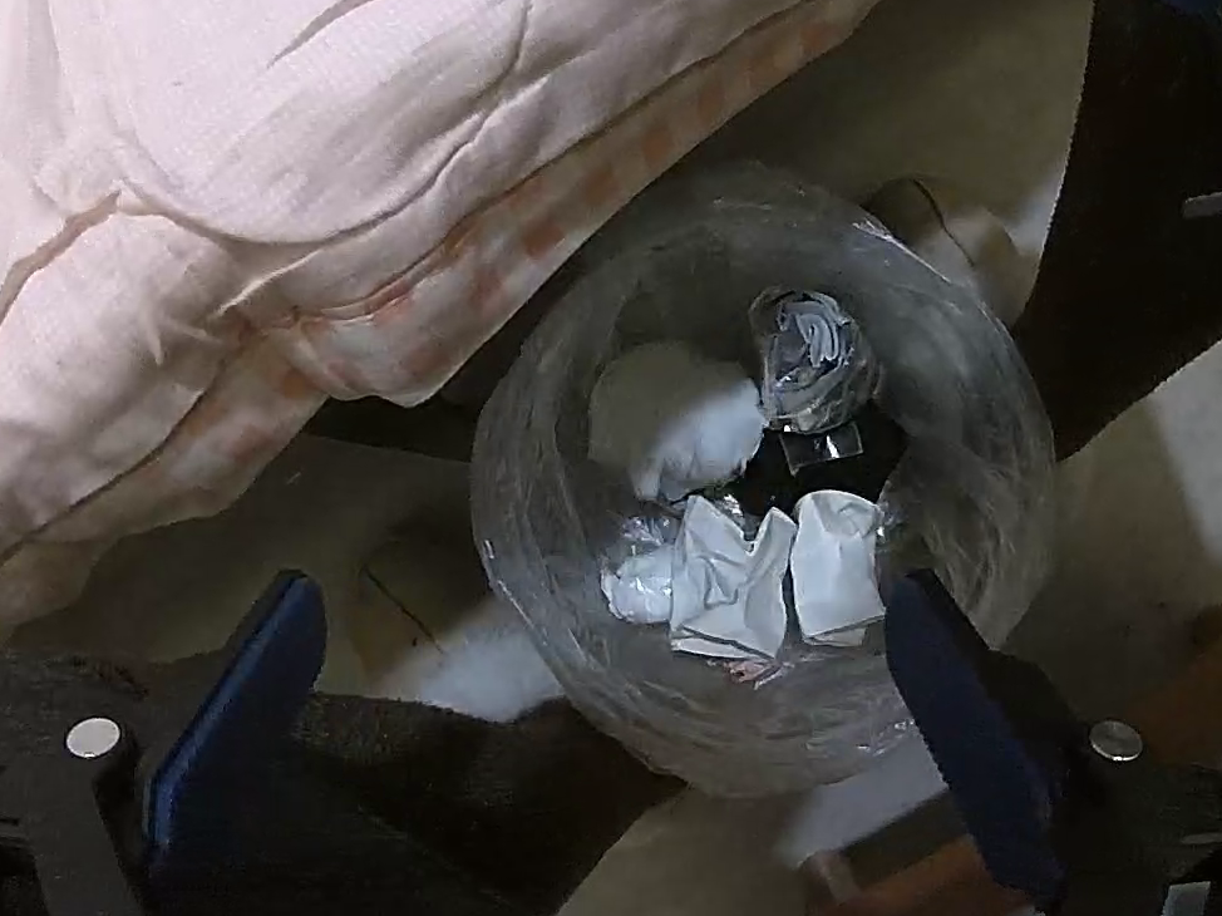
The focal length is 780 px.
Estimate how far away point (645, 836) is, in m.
0.435
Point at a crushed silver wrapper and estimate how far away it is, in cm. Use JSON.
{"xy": [816, 355], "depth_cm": 38.2}
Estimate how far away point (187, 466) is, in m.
0.150
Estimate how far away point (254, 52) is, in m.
0.127
